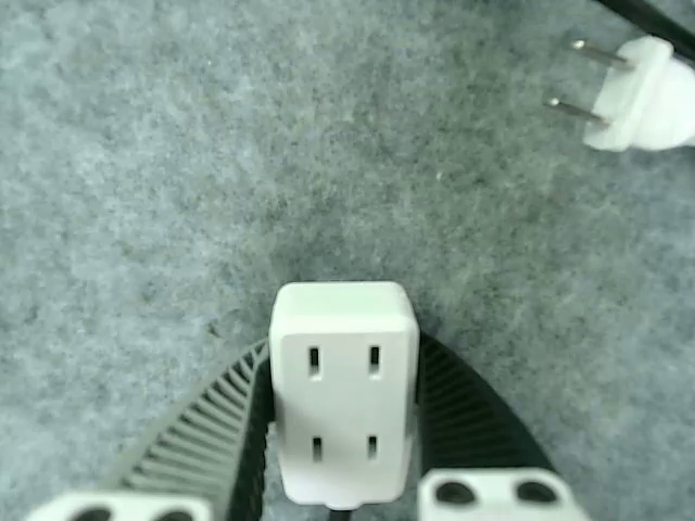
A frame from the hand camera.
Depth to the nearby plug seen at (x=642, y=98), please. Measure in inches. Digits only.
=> 4.3
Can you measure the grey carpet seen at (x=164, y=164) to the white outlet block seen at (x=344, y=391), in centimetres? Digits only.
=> 6.5
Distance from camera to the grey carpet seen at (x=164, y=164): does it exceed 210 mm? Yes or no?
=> no
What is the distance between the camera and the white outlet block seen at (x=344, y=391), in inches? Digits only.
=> 4.0
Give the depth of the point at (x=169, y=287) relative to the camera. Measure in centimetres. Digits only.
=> 11.8
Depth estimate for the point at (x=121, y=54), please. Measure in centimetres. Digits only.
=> 10.8
